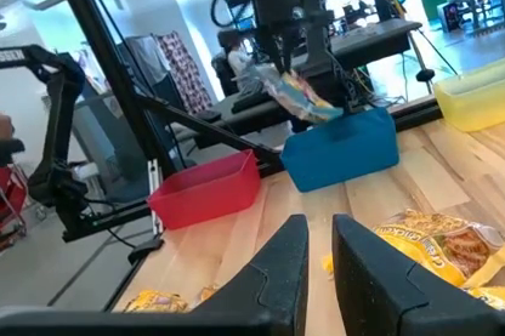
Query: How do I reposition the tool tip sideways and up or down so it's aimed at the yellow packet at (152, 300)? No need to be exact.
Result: left by 16 centimetres, then down by 23 centimetres
